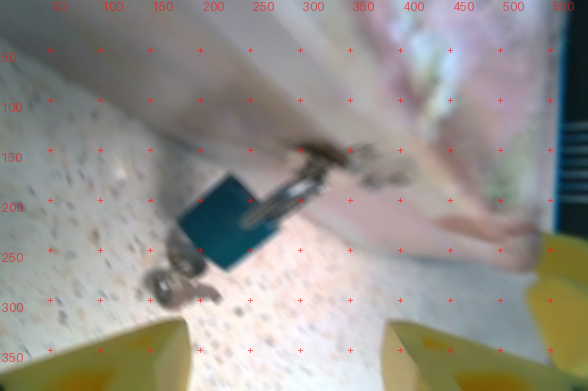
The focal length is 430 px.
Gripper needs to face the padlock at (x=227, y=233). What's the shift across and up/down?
0.018 metres to the left, then 0.001 metres up
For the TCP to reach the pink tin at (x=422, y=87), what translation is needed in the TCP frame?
0.033 metres to the right, then 0.047 metres up, then 0.037 metres forward
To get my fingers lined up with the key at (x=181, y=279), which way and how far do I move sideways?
0.038 metres to the left
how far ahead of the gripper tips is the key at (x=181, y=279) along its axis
about 0.054 metres
